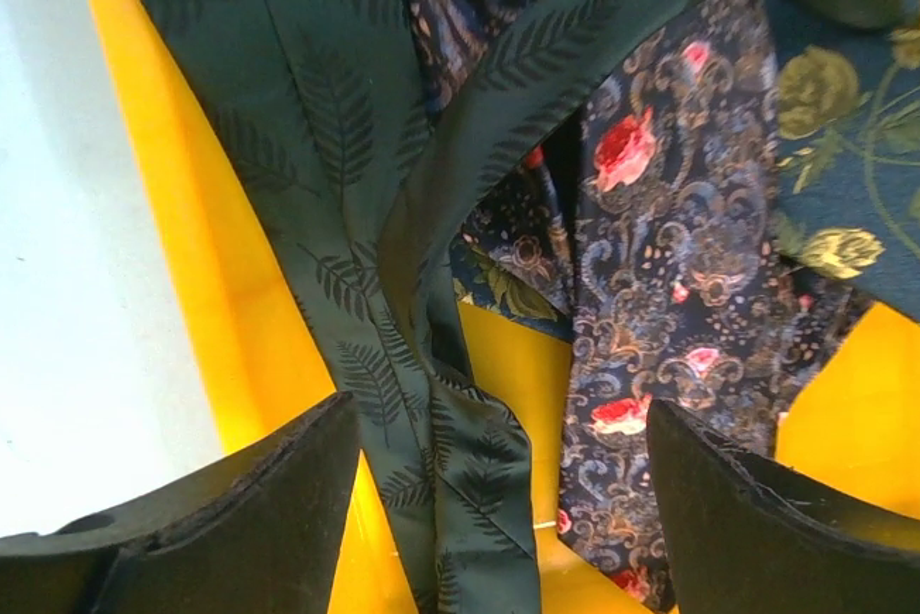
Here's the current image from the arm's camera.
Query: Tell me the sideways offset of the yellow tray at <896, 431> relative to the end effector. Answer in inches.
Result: 5.9 in to the right
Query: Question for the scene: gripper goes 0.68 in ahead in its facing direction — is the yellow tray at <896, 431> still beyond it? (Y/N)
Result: Y
